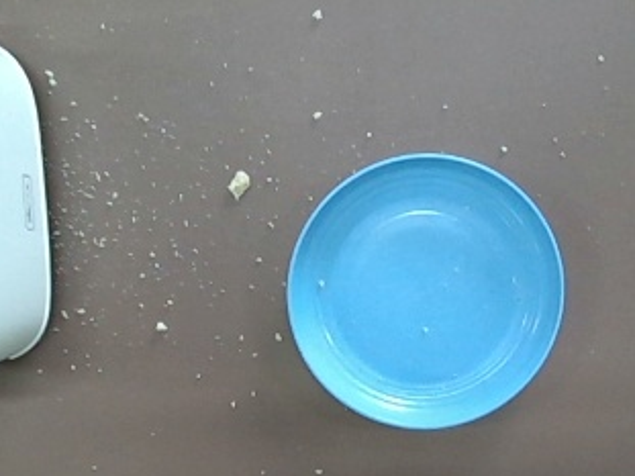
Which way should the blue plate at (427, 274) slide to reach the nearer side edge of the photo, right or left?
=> right
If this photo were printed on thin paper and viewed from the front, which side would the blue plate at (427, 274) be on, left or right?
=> right
